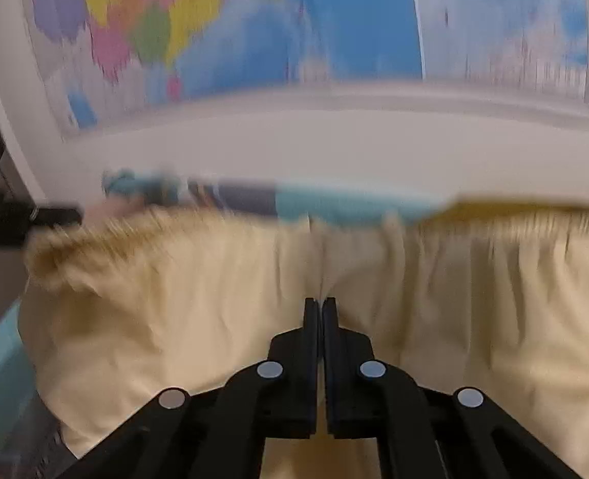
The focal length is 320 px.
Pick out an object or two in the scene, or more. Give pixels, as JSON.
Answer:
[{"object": "cream garment", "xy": [495, 334]}]

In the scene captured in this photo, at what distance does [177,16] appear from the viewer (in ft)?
0.842

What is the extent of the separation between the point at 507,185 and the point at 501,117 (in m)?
0.060

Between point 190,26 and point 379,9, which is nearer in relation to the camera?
point 379,9

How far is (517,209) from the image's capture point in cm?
21.3

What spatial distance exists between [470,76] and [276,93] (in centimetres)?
17.2

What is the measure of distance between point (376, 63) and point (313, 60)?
5.5 cm

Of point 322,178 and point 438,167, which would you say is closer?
point 438,167

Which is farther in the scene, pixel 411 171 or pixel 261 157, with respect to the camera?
pixel 261 157

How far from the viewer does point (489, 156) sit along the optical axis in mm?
214

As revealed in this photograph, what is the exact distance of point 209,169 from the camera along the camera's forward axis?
0.396 m

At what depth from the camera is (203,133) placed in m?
0.359

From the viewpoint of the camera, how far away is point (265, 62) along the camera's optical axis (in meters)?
0.258

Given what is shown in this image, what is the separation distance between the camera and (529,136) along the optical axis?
185 millimetres

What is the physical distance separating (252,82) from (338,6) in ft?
0.382

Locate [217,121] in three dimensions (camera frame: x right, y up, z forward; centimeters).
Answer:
(-8.8, 13.2, 33.6)

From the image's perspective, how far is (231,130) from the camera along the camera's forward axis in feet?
1.098

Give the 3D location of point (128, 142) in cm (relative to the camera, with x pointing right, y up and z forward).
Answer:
(-27.7, 15.7, 45.6)
